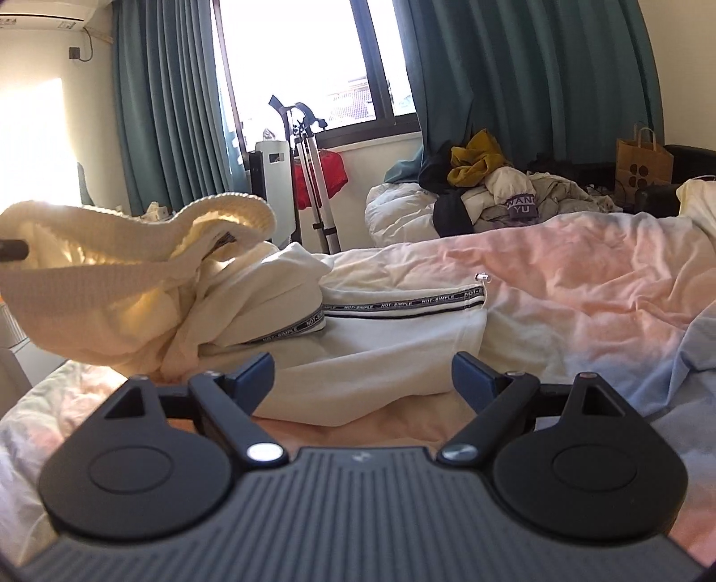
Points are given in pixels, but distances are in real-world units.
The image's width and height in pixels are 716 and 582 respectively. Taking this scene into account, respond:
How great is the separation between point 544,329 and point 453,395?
0.141 metres

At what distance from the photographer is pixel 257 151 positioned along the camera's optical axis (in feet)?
2.913

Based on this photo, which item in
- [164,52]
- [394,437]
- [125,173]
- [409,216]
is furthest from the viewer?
[125,173]

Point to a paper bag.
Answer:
[642,164]

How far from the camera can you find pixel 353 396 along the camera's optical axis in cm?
27.3

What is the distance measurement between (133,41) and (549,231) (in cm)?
244.3

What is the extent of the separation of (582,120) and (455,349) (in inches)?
63.14

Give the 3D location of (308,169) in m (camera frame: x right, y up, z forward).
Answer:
(-0.242, 0.466, 1.373)

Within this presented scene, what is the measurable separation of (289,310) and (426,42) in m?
1.379

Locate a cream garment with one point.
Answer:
[188, 287]

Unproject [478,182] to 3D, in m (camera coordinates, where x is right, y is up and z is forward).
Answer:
(0.392, 0.330, 1.076)

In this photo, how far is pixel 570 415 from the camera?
2.47 inches

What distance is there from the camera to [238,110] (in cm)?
165.0

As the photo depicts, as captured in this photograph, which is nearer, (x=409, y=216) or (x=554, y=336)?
(x=554, y=336)

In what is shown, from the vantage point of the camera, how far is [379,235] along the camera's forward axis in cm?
108.4

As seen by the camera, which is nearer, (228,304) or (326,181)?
(228,304)

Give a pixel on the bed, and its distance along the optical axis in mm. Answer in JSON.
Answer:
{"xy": [582, 287], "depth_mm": 363}

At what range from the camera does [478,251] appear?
480 mm

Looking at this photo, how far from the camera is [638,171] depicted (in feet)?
3.442

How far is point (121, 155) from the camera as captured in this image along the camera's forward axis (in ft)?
5.296
